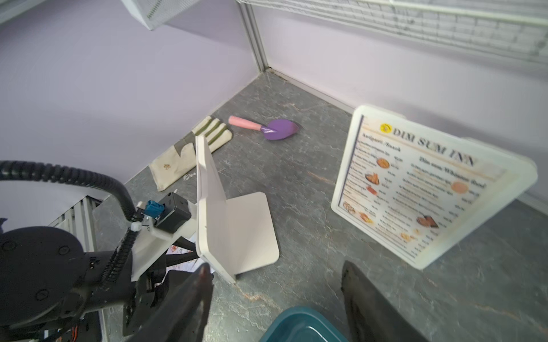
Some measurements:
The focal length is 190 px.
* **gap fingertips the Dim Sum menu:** 23.1cm
